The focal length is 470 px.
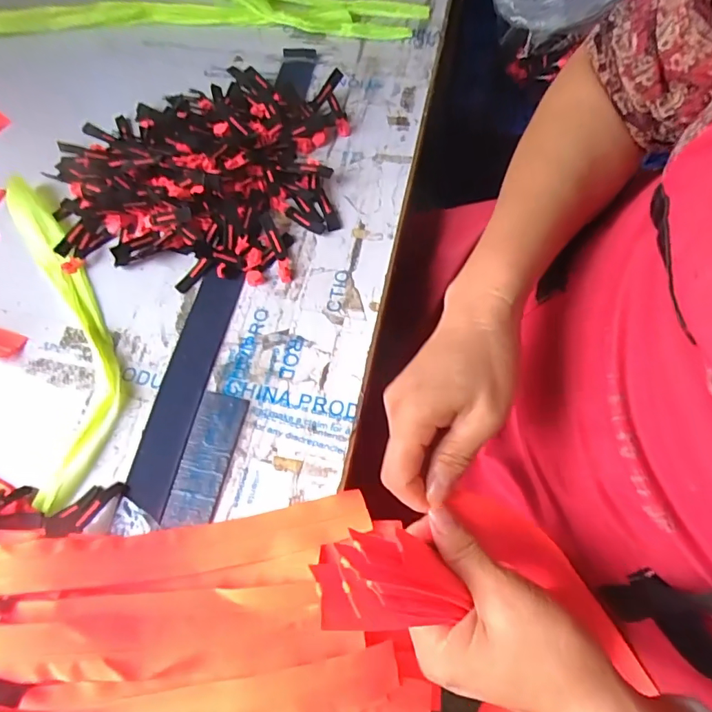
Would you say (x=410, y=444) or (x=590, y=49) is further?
(x=590, y=49)

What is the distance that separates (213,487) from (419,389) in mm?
191

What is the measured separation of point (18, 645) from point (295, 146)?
451mm

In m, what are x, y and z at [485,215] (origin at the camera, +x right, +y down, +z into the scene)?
(0.134, -0.145, 0.480)

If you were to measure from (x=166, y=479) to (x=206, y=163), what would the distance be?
0.948 feet

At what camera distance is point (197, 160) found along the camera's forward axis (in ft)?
1.457

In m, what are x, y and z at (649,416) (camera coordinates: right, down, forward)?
(0.166, 0.035, 0.264)

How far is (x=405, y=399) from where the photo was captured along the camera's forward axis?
26.4cm

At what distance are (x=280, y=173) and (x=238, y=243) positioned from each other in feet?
0.261

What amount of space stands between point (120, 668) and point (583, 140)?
1.451 feet

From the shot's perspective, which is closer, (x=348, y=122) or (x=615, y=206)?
(x=615, y=206)

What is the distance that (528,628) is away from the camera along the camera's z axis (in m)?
0.219

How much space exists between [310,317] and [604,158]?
9.84 inches

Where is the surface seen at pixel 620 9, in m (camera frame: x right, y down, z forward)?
(0.167, -0.219, 0.294)

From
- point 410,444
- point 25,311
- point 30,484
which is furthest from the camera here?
point 25,311

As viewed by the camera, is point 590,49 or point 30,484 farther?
point 30,484

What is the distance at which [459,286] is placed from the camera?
0.970 feet

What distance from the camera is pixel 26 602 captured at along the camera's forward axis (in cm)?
29.7

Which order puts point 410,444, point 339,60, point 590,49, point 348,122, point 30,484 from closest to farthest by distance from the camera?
point 410,444 < point 590,49 < point 30,484 < point 348,122 < point 339,60

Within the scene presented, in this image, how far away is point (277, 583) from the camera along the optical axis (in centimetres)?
31.6

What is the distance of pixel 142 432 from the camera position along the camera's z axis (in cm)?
37.8

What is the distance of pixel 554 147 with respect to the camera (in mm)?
315

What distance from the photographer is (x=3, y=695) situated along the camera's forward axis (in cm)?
27.0
